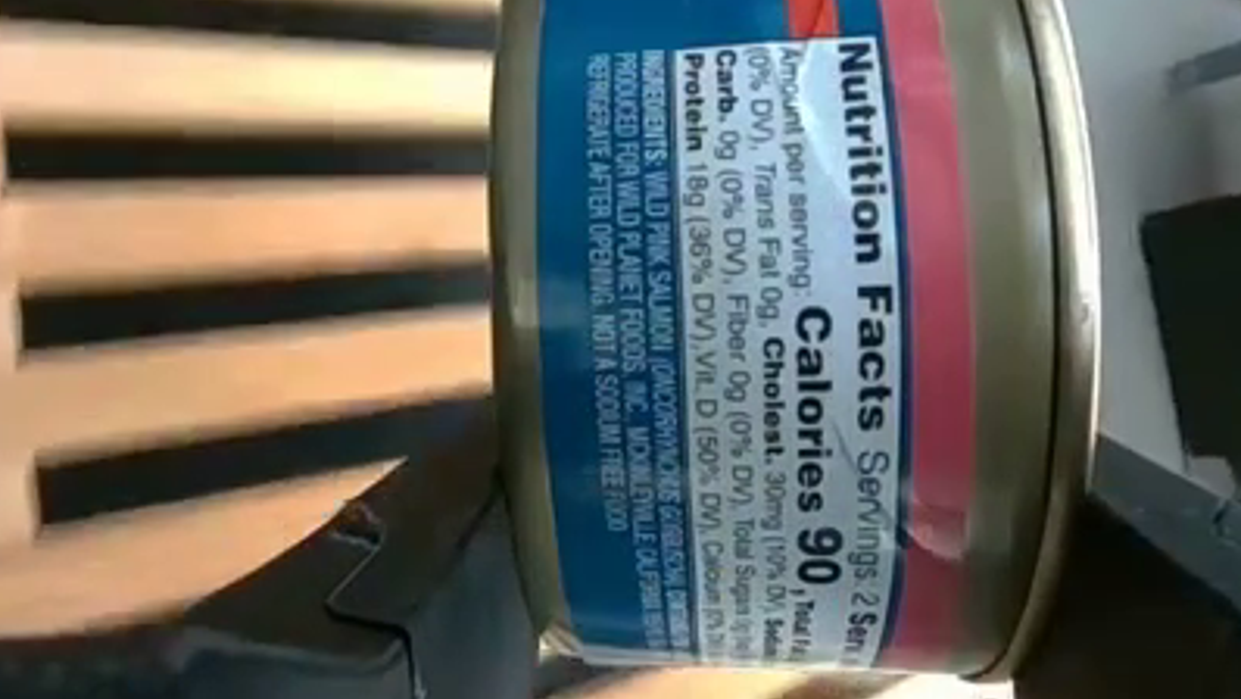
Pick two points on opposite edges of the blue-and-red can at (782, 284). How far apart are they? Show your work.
Real size ≈ 4.5 cm
Endpoints: (495, 293), (1097, 275)
Size in the image = √((1097 − 495)² + (293 − 275)²) = 602 px
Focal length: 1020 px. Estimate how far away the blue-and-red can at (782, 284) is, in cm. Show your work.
Depth = focal length × real size ÷ size in the image = 1020 × 4.5 ÷ 602 = 7.6 cm
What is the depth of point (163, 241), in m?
0.173
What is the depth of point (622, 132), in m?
0.078
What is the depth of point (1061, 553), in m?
0.078
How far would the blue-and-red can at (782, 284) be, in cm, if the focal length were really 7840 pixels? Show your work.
Depth = focal length × real size ÷ size in the image = 7840 × 4.5 ÷ 602 = 58.6 cm
